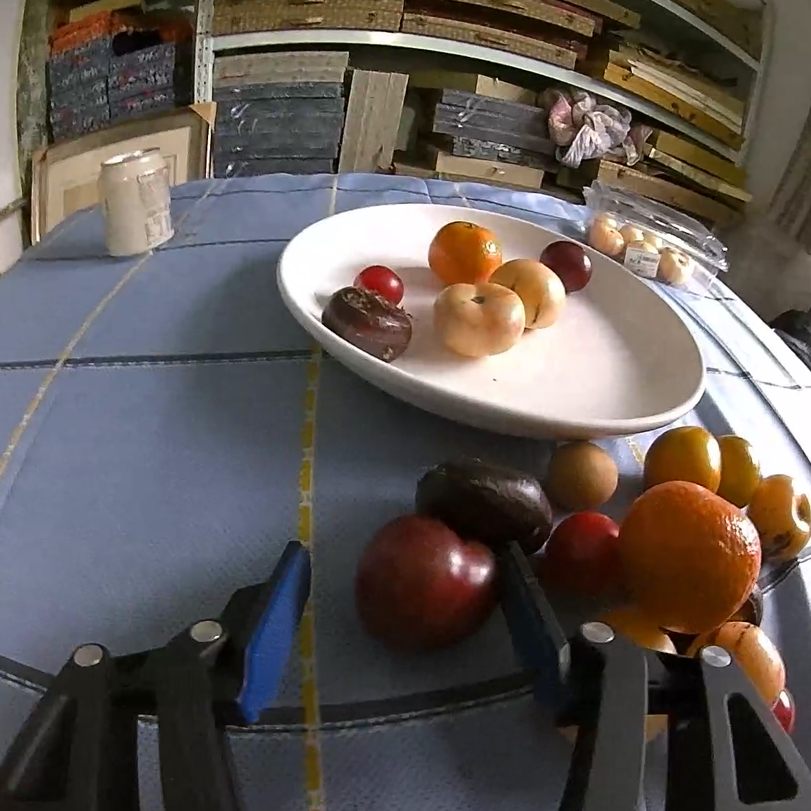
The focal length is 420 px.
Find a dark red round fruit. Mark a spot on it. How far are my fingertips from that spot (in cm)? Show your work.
Where the fingertips would meet: pixel (403, 552), depth ~ 13.1 cm
Dark red round fruit: pixel (426, 593), depth ~ 9.8 cm
Forward = object depth - fingertip depth = 9.8 - 13.1 = -3.3 cm
Right of the fingertips ~ 0.6 cm
Down from the fingertips ~ 0.2 cm
Straight-line distance = sqrt(forward**2 + right**2 + down**2) = sqrt((-3.3)**2 + 0.6**2 + 0.2**2) = 3.4 cm
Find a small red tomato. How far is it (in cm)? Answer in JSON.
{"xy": [380, 280], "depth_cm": 20.8}
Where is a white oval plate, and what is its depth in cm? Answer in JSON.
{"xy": [617, 364], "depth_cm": 22.8}
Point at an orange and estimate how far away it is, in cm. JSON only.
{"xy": [689, 550], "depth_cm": 8.5}
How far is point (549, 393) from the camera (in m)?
0.197
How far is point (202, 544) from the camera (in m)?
0.131
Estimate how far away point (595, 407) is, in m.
0.195
